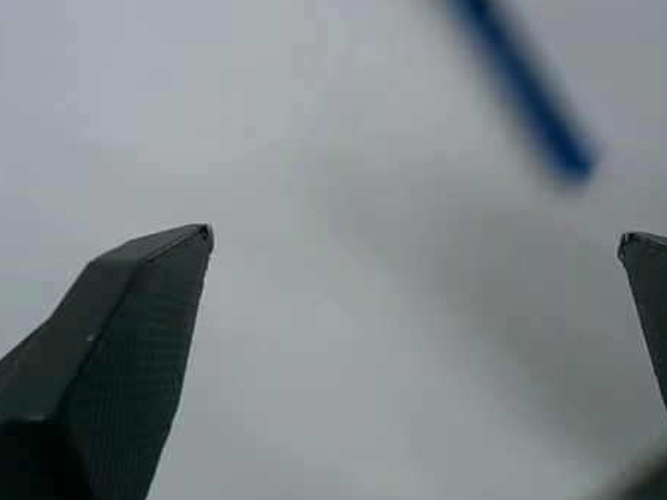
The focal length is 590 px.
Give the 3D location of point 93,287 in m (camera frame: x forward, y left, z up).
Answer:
(0.072, 0.029, -0.004)

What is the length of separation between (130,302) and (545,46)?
0.617 feet

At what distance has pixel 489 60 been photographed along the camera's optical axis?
20.5 cm

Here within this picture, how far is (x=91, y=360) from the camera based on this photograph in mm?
63

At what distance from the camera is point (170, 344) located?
8.5 centimetres

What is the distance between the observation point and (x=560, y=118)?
0.194 m

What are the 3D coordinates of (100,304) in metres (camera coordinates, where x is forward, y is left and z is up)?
(0.070, 0.027, -0.006)

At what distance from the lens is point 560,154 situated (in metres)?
0.188

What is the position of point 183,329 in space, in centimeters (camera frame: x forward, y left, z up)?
(9.2, 2.3, -1.2)

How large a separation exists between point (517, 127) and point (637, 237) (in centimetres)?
10.5

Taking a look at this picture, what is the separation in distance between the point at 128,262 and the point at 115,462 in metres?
0.024

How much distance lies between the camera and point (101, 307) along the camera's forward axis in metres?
0.069

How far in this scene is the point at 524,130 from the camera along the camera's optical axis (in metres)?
0.193

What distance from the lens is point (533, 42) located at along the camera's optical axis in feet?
0.680

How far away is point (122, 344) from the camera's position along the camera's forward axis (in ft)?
0.228

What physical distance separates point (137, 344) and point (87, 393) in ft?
0.037
